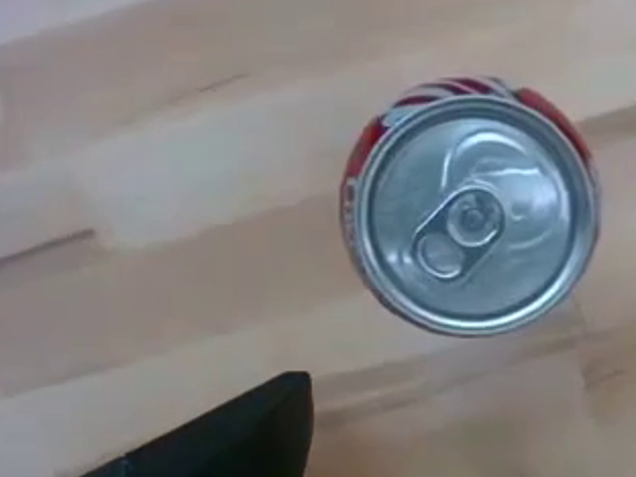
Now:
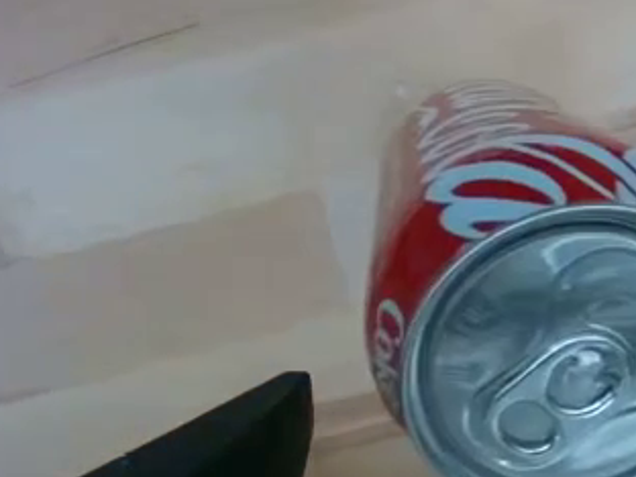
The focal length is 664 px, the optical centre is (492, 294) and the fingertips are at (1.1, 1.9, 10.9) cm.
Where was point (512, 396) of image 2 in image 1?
[426, 231]
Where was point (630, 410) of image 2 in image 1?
[514, 252]
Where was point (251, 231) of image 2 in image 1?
[283, 227]
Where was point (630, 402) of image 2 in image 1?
[513, 245]
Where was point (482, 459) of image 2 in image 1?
[411, 282]
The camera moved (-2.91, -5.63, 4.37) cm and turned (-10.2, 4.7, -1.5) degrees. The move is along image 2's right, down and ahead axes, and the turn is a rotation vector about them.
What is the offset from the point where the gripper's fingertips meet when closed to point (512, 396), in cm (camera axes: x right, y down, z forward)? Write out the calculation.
Same point in image 1: (426, 231)
Lens distortion: small
Corrected for the turn = (426, 231) rotated by (10.2, -4.7, 1.5) degrees = (370, 104)
Parallax in y = 104 - 396 = -292 px
Pixels from centre = 104 - 294 = -190 px
Depth = (focal length * move down - pixels from centre * move ahead) / parallax = (664 * (-5.63) - (-190) * 4.37) / (-292) = (-3738.32 - (-830.3)) / (-292) = -2908.02 / (-292) = 10.0 cm
Right of the camera = (x - centre x) * depth / focal length = (512 - 492) * 10.0 / 664 = 0.3 cm
Down from the camera = (y - centre y) * depth / focal length = (396 - 294) * 10.0 / 664 = 1.5 cm
From the fingertips = (right, down, depth) - fingertips = (0.3, 1.5, 10.0) - (1.1, 1.9, 10.9) = (-0.8, -0.4, -0.9) cm
If I closed now, would that point be between the fingertips? yes
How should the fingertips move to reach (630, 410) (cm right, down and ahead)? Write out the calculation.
Same point in image 1: (514, 252)
Lens distortion: small
Corrected for the turn = (514, 252) rotated by (10.2, -4.7, 1.5) degrees = (462, 130)
Parallax in y = 130 - 410 = -280 px
Pixels from centre = 130 - 294 = -164 px
Depth = (focal length * move down - pixels from centre * move ahead) / parallax = (664 * (-5.63) - (-164) * 4.37) / (-280) = (-3738.32 - (-716.68)) / (-280) = -3021.64 / (-280) = 10.8 cm
Right of the camera = (x - centre x) * depth / focal length = (630 - 492) * 10.8 / 664 = 2.2 cm
Down from the camera = (y - centre y) * depth / focal length = (410 - 294) * 10.8 / 664 = 1.9 cm
From the fingertips = (right, down, depth) - fingertips = (2.2, 1.9, 10.8) - (1.1, 1.9, 10.9) = (1.1, 0.0, -0.1) cm
If I closed now, would that point be between the fingertips? yes
